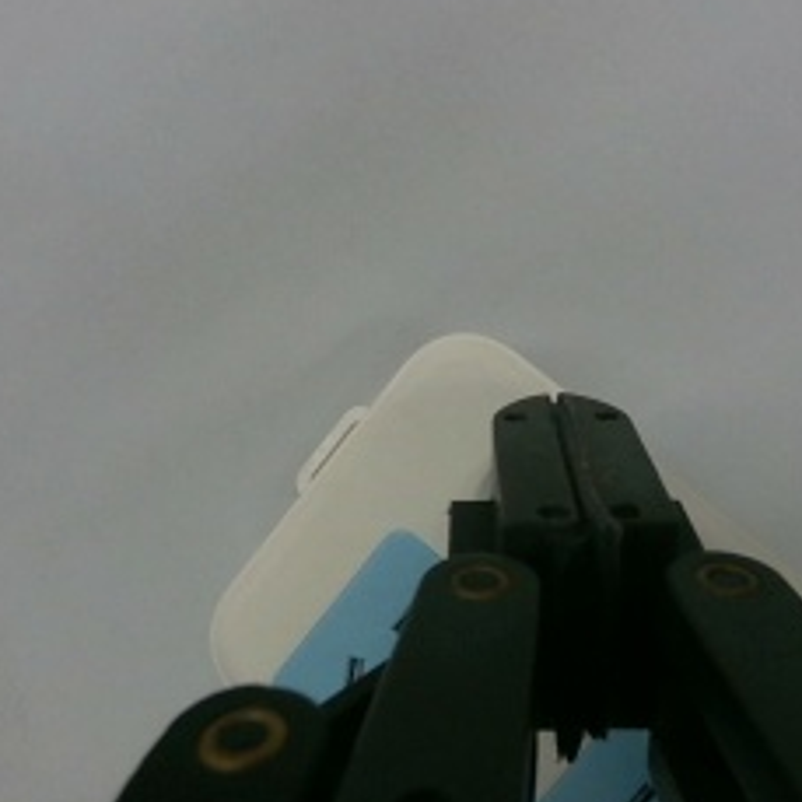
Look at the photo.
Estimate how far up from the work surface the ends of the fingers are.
3.0 cm

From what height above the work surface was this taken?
14.4 cm

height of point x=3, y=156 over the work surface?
0.0 cm

